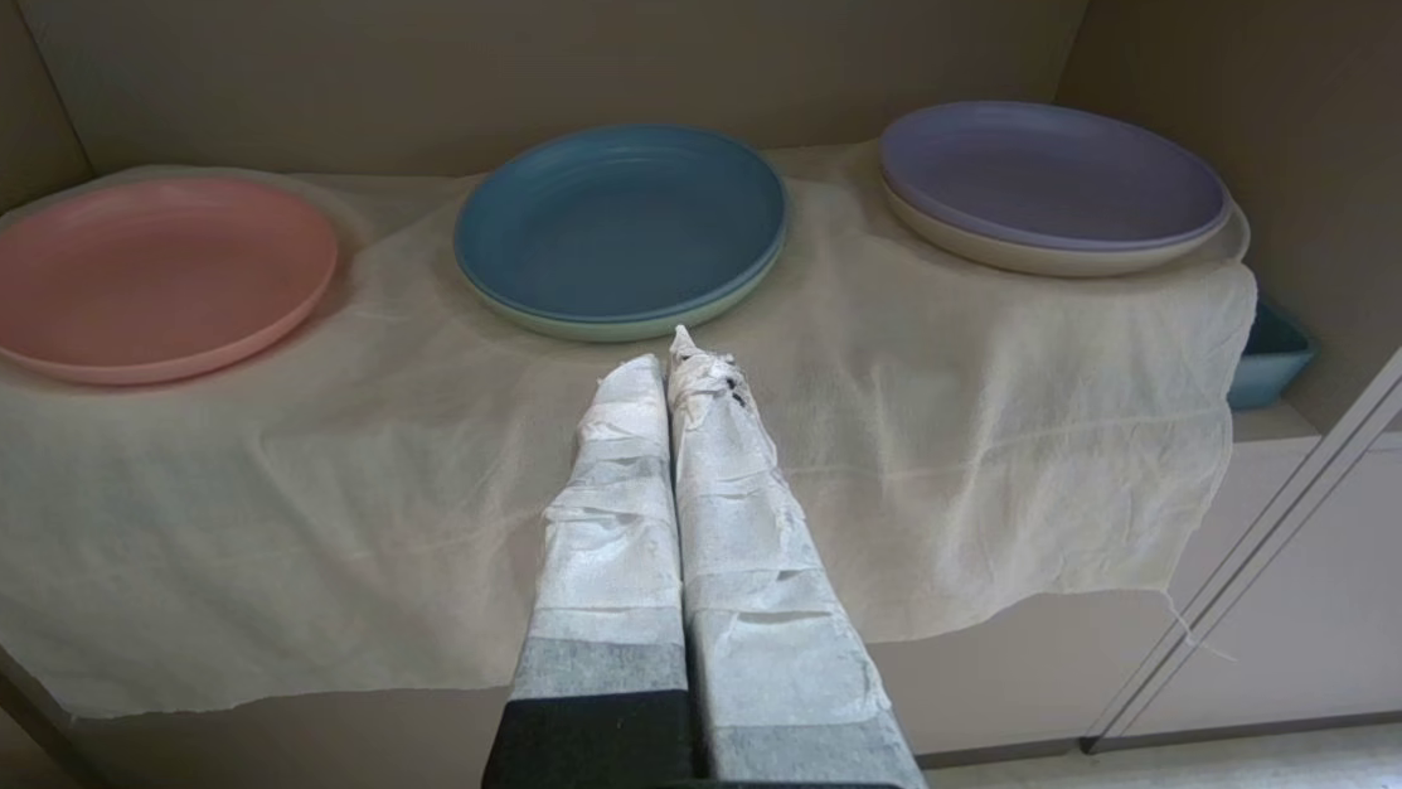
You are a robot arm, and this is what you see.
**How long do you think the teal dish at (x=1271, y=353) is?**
approx. 2.3 in

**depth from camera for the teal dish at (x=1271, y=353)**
approx. 18.1 in

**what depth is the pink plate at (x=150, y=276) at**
approx. 19.2 in

